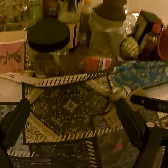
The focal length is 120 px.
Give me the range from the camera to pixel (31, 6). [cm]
About 28.7cm

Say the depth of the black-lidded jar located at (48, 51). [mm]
About 198mm

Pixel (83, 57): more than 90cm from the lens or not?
No

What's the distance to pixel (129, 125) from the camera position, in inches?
About 3.6in

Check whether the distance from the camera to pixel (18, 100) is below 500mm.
Yes

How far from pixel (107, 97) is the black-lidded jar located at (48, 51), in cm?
About 18.7cm

